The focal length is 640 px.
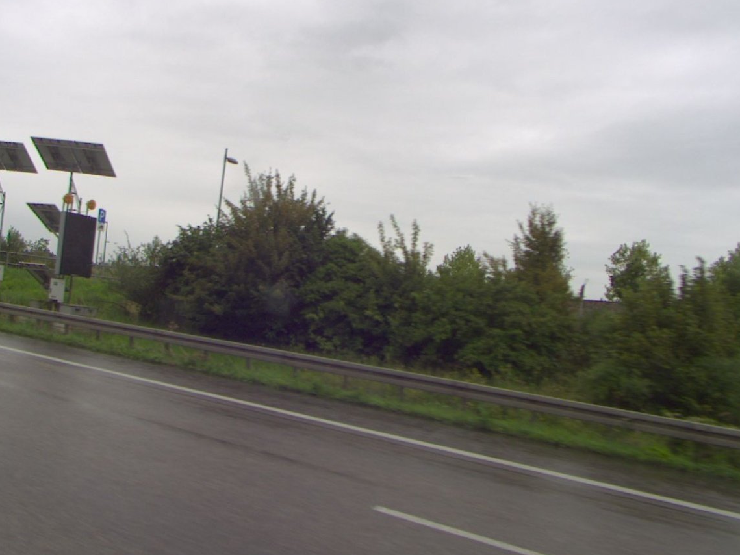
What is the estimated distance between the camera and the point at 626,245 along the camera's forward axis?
2612 inches

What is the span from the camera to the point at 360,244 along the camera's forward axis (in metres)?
20.8

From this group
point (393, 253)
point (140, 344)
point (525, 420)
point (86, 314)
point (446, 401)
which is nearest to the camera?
point (525, 420)

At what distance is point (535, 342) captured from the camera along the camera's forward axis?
17.1 metres

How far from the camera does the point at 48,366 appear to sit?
1135 centimetres

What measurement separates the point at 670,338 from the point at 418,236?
764 cm

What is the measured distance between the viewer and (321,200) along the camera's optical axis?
21.6 m

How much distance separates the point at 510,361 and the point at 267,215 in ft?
29.6

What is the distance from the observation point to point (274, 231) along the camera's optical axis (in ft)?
68.8

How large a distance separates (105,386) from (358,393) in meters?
5.26

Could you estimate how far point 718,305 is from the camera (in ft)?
49.1

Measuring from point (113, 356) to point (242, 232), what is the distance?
583 cm

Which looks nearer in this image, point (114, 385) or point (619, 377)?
point (114, 385)

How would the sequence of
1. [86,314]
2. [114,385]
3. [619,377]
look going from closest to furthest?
[114,385], [619,377], [86,314]

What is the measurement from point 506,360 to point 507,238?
416 centimetres

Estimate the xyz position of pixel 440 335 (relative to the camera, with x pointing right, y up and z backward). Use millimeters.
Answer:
(1824, -1492, -17296)

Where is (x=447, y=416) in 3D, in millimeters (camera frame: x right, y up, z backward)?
(1450, -2588, -12504)

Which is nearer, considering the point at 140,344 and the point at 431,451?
the point at 431,451

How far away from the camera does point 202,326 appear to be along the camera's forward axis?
2059cm

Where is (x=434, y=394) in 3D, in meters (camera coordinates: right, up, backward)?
(1.52, -2.70, -15.63)

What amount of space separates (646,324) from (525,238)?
19.6ft

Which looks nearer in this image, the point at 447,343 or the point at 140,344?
the point at 140,344

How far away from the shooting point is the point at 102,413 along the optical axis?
25.3 ft
